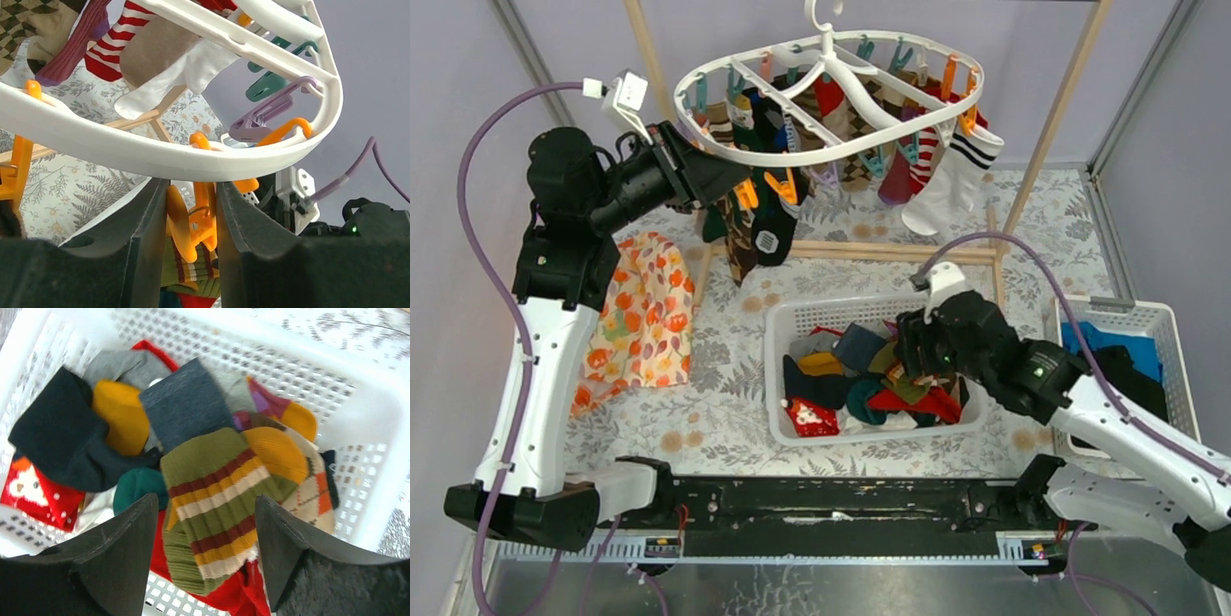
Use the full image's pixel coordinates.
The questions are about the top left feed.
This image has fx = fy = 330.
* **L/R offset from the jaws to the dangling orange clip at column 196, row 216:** 0.002 meters right
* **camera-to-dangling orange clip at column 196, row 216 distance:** 0.136 meters
